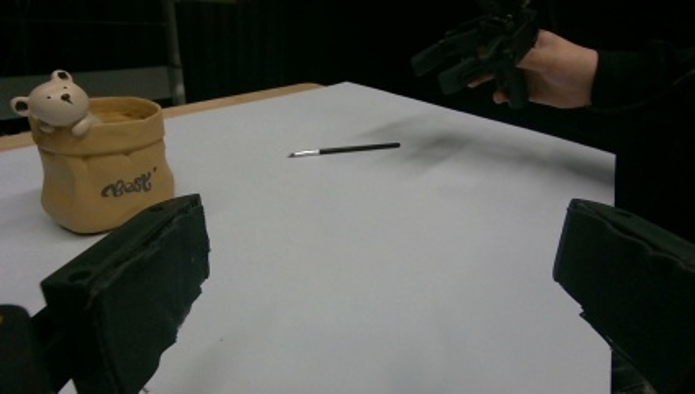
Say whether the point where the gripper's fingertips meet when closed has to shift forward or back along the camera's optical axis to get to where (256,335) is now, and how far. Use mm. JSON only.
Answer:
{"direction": "forward", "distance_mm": 78}

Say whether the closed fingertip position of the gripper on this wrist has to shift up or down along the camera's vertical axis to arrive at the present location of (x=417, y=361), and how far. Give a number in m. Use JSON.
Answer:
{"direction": "down", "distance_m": 0.080}

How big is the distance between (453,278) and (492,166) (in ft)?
0.78

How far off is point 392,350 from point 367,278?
0.06 meters

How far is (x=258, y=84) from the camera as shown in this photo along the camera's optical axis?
2558 mm

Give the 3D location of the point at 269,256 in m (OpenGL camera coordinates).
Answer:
(-0.054, -0.042, -0.249)

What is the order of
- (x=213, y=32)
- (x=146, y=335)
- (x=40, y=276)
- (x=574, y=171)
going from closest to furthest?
(x=146, y=335) → (x=40, y=276) → (x=574, y=171) → (x=213, y=32)

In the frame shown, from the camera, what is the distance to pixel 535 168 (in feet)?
1.49

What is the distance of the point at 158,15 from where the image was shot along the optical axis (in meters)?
1.59

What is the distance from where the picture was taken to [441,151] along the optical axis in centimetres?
46.8

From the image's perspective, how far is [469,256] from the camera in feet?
0.91

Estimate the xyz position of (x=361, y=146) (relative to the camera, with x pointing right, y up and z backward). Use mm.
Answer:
(17, 63, -443)

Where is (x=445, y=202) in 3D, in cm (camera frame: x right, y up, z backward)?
(9.5, -0.5, -34.8)

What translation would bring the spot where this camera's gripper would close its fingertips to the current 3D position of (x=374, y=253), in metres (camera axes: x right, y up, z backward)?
(0.011, -0.035, -0.153)

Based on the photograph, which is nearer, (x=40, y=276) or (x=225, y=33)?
(x=40, y=276)

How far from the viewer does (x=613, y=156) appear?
20.79 inches

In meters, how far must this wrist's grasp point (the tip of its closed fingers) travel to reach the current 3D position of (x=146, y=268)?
0.07

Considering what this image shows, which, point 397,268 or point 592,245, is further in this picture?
point 397,268

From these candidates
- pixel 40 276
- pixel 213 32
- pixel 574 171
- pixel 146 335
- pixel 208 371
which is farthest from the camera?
pixel 213 32

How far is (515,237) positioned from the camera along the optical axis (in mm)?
308

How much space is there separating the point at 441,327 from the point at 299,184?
192 millimetres

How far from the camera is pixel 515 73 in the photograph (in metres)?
0.42

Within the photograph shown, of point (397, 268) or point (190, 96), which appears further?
point (190, 96)

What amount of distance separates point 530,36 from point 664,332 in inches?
15.30

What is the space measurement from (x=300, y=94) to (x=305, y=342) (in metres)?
0.52

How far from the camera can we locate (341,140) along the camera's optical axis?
0.46 meters
